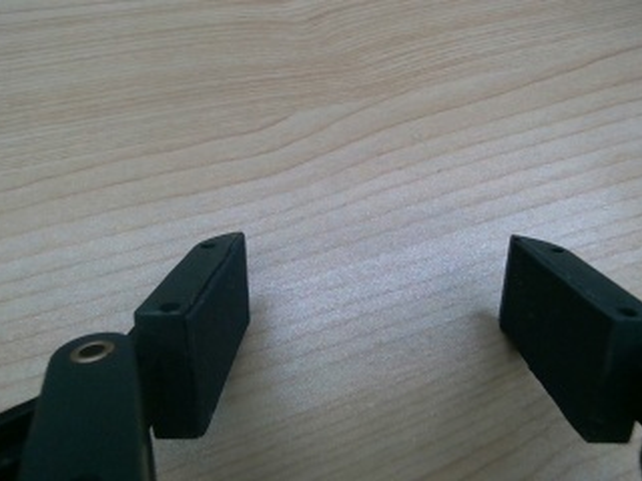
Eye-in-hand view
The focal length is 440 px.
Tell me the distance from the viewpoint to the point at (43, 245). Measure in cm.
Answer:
12.3 centimetres
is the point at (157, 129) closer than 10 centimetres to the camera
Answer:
no
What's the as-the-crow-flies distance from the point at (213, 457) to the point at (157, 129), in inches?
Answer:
4.0 inches
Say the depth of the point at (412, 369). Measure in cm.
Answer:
10.5 centimetres
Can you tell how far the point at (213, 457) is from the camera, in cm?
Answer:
9.6 centimetres
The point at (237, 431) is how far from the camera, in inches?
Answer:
3.9 inches
